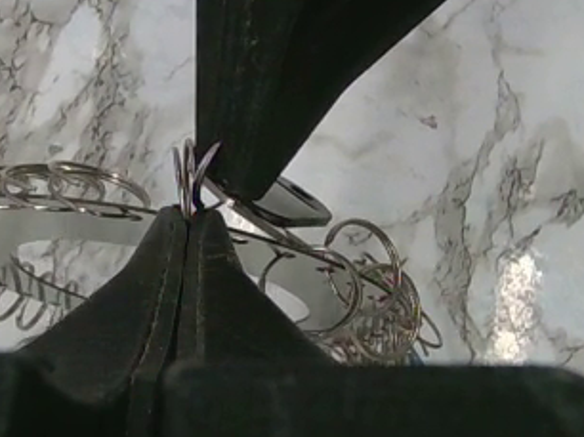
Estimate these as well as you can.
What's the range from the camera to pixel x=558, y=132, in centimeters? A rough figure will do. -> ~37 centimeters
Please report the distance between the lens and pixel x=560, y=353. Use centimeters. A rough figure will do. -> ~34 centimeters
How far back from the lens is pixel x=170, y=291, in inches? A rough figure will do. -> ~4 inches
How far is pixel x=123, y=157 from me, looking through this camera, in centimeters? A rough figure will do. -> ~36 centimeters
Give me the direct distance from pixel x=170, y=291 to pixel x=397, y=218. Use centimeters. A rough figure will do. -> ~26 centimeters
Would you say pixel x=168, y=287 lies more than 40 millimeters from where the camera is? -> yes
